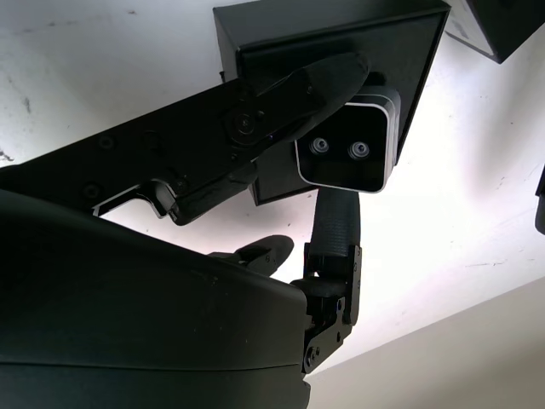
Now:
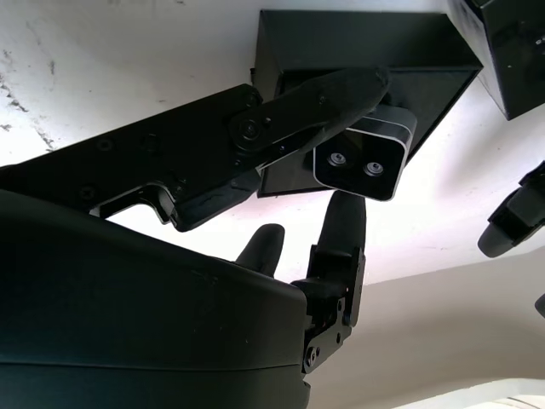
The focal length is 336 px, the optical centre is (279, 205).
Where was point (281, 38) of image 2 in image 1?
[234, 18]
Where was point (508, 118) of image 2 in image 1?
[499, 61]
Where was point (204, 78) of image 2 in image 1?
[177, 92]
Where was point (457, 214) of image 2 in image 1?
[495, 215]
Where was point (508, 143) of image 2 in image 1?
[520, 116]
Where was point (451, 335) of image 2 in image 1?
[544, 373]
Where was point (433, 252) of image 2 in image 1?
[486, 270]
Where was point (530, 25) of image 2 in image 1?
out of view
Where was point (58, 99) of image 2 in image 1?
[40, 140]
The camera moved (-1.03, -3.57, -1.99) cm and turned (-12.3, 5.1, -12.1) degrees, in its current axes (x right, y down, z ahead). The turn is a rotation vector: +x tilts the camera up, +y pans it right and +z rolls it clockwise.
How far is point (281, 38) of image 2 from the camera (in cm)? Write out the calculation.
In image 1: (234, 18)
Lens distortion: small
With the camera's turn undone = (234, 18) rotated by (12.3, -5.1, 12.1) degrees = (249, -104)
Disparity in y = -104 - 38 = -142 px
Pixels from centre = -104 - 205 = -309 px
Depth = (focal length · move down - pixels from centre · move ahead) / disparity = (336 · (-3.57) - (-309) · (-1.99)) / (-142) = (-1199.52 - 614.91) / (-142) = -1814.43 / (-142) = 12.8 cm
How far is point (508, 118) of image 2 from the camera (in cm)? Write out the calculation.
In image 1: (499, 61)
Lens distortion: small
With the camera's turn undone = (499, 61) rotated by (12.3, -5.1, 12.1) degrees = (512, 30)
Disparity in y = 30 - 118 = -88 px
Pixels from centre = 30 - 205 = -175 px
Depth = (focal length · move down - pixels from centre · move ahead) / disparity = (336 · (-3.57) - (-175) · (-1.99)) / (-88) = (-1199.52 - 348.25) / (-88) = -1547.77 / (-88) = 17.6 cm
